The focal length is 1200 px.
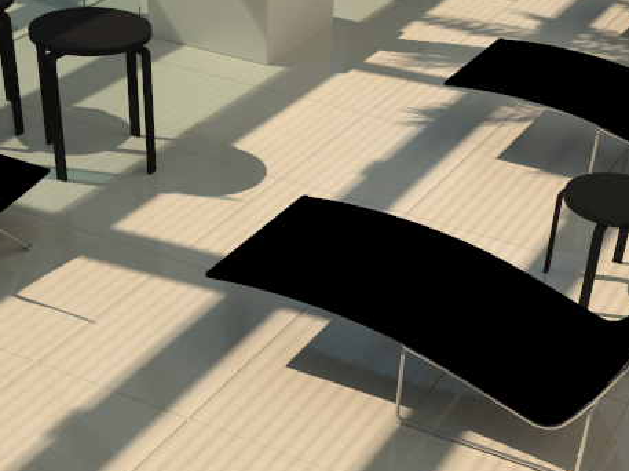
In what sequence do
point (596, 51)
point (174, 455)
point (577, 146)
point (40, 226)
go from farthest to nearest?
1. point (596, 51)
2. point (577, 146)
3. point (40, 226)
4. point (174, 455)

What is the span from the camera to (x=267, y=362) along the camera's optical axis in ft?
18.3

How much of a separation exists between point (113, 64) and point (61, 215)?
2241mm

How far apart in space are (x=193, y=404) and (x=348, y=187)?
231 centimetres

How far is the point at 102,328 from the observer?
19.0ft

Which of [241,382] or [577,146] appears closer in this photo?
[241,382]

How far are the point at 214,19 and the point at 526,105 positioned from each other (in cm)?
228

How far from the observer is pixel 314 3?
928 centimetres

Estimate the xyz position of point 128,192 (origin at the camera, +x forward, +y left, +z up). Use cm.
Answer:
(706, 106, 23)

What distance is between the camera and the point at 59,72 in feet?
28.2

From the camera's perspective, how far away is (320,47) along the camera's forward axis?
922cm

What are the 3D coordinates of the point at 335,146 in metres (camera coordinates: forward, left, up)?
(7.72, -0.13, 0.53)

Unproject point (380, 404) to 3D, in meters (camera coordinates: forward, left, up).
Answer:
(5.34, -0.30, -0.75)

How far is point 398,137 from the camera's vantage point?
7.89m

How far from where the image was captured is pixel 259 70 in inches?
345

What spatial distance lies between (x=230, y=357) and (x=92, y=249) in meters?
1.24

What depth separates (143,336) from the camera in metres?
5.74

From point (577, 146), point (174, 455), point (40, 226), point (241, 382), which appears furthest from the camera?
point (577, 146)

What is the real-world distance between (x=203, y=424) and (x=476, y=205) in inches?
102

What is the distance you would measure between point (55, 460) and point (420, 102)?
4.32 m

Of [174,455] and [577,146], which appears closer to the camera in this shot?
[174,455]

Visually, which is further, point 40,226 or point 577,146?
point 577,146

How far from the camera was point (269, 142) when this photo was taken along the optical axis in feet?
25.4
